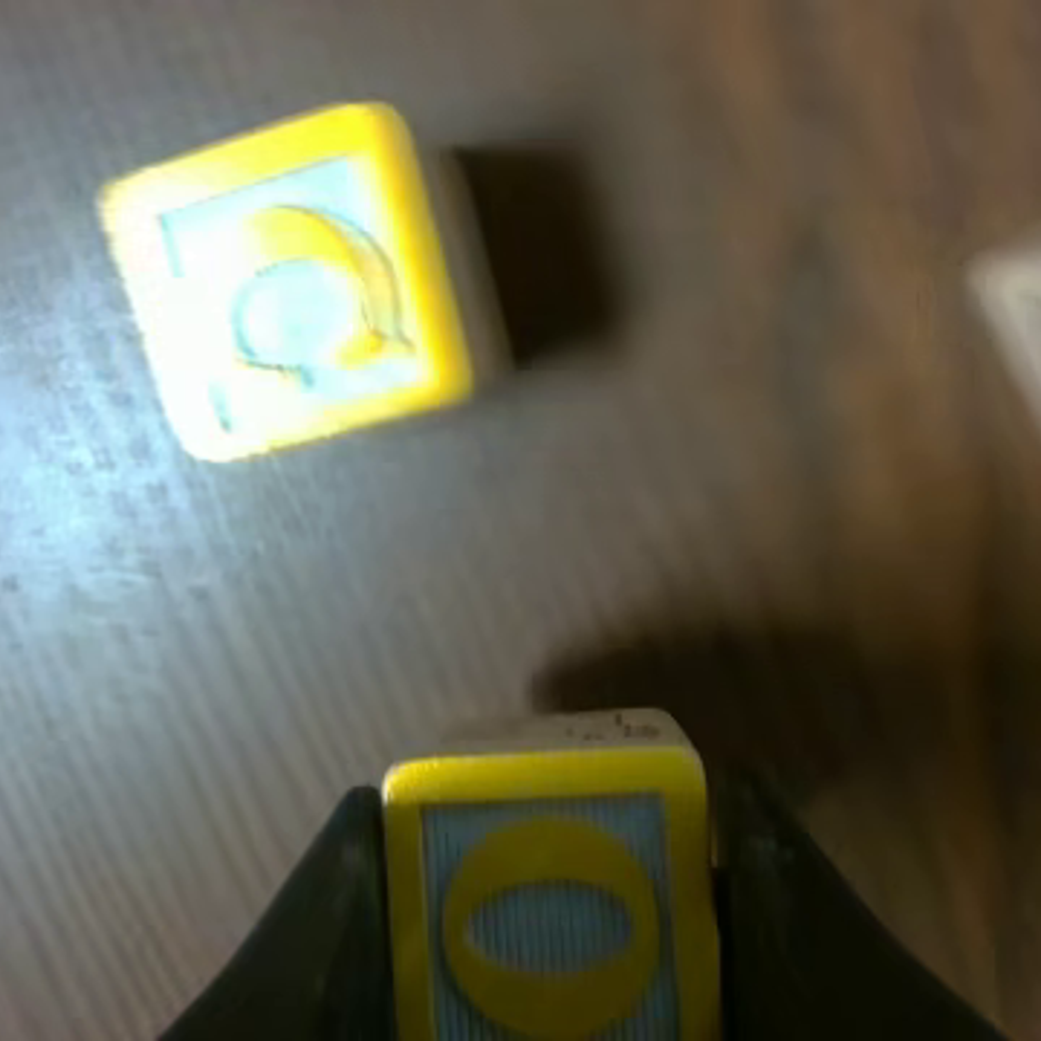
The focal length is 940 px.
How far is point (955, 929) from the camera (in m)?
0.130
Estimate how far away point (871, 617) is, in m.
0.123
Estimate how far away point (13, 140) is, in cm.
12.4
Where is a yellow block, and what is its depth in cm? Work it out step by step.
Pixel: (273, 232)
Edge pixels: (143, 329), (442, 240)
Size in the image = √((442 − 143)² + (329 − 240)²) = 312 px
True size ≈ 3.2 cm
Depth = focal length × true size / size in the image = 940 × 3.2 / 312 = 9.6 cm
